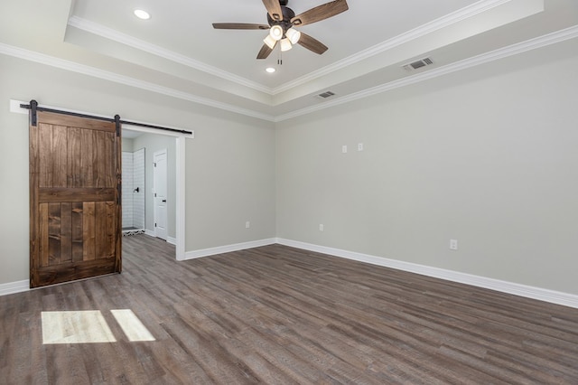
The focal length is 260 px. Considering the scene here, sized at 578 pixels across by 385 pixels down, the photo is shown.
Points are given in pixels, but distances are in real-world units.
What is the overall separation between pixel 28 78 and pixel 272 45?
3.01m

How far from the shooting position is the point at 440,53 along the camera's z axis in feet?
10.5

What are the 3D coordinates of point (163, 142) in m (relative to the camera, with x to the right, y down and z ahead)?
(-3.04, -1.21, 6.38)

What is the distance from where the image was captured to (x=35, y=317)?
2.49 metres

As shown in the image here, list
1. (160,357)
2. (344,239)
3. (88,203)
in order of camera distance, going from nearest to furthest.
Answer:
(160,357)
(88,203)
(344,239)

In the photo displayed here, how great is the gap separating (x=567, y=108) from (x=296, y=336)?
11.9 feet

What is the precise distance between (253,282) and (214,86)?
308cm

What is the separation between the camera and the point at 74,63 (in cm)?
344

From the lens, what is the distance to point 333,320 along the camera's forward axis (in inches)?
97.3

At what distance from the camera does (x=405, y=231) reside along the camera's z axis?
397cm

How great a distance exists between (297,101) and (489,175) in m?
3.19

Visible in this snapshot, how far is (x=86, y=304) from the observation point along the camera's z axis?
2.80 metres

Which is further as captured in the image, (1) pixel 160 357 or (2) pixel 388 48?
(2) pixel 388 48

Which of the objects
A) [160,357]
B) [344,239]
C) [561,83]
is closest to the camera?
[160,357]

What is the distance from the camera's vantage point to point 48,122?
3283mm

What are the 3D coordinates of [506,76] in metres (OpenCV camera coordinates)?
(2.59, -1.38, 3.15)

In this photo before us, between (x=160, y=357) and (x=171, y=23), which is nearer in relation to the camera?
(x=160, y=357)

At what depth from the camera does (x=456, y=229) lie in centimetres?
351

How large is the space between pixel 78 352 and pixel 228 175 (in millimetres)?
3602

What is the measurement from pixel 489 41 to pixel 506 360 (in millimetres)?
3132

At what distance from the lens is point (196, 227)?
4.72 metres

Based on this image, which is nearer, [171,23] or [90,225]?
[171,23]

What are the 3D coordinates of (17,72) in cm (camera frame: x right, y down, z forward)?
(-322, -142, 313)
